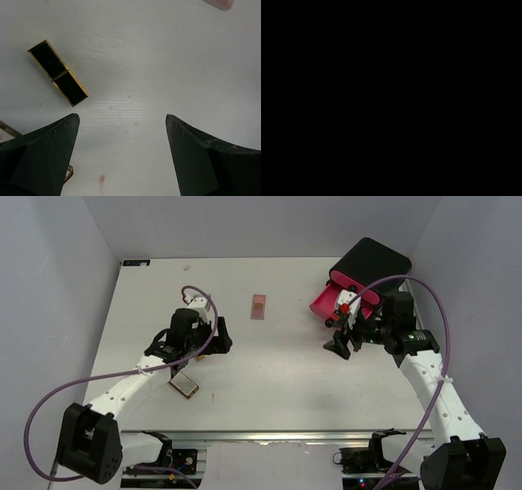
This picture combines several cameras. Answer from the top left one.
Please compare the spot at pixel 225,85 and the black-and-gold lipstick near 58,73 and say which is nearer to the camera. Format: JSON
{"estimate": "black-and-gold lipstick near 58,73"}
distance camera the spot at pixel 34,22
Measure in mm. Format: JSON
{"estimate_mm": 170}
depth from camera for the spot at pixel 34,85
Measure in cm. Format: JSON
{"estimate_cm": 18.5}
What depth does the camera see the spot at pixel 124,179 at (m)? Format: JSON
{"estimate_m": 0.264}
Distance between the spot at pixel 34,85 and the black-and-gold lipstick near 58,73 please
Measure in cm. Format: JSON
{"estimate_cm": 3.9}
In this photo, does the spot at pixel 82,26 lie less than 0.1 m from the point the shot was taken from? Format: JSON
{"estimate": false}
